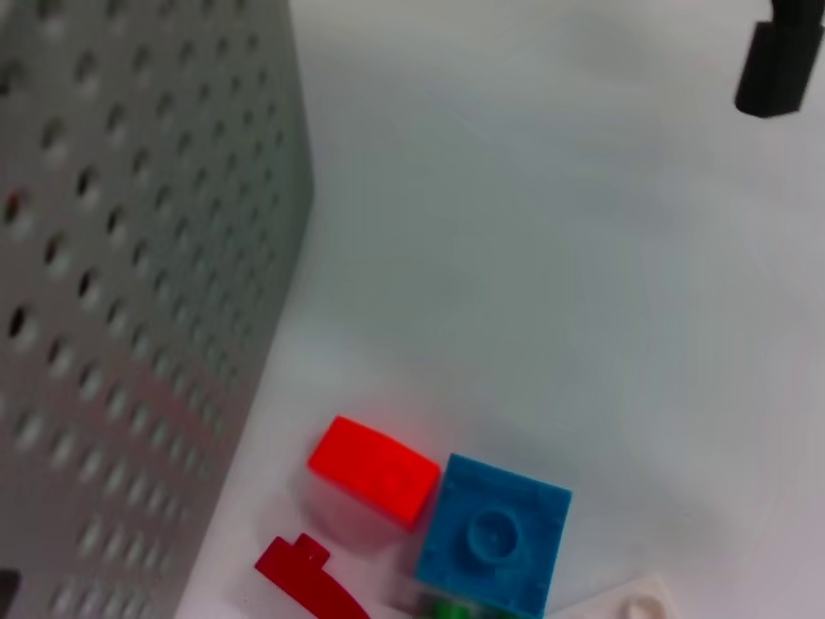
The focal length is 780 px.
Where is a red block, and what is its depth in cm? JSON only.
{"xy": [368, 463], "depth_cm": 19.6}
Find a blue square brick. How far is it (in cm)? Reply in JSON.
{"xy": [494, 538], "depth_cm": 19.4}
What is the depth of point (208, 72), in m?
0.13
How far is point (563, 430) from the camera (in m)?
0.21
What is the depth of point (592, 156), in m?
0.25
